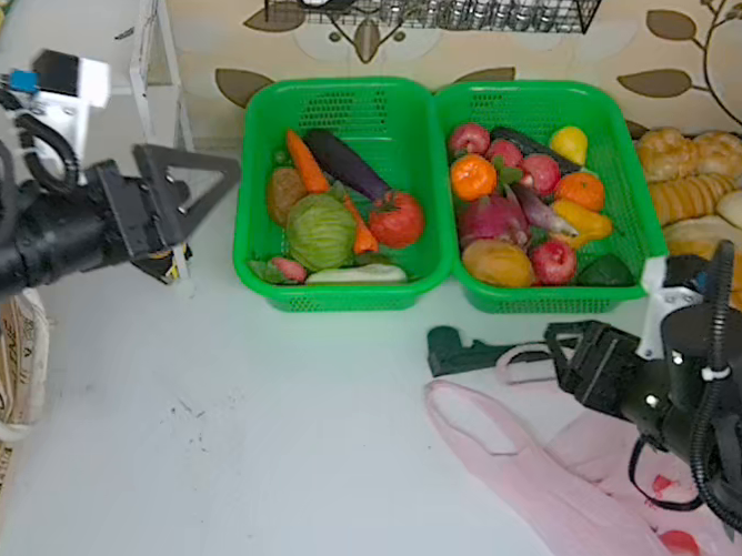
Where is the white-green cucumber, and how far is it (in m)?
(370, 274), 1.037 m
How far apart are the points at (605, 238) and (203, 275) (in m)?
0.526
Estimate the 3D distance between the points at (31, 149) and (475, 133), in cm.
76.8
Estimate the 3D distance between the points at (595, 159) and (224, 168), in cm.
76.0
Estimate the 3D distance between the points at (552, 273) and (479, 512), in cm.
30.5
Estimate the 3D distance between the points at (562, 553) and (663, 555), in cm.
9.7
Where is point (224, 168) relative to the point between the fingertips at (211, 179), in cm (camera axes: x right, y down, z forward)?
1.4, -0.5, -4.2
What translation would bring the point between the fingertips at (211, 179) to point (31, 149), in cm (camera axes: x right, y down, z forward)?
-10.7, -1.5, -7.2
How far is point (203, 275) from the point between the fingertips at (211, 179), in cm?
46.9
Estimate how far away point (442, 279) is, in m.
0.951
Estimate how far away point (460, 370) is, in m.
0.985
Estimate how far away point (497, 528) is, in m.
0.873
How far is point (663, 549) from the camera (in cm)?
81.5
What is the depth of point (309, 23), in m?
1.127
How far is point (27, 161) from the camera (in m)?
0.525
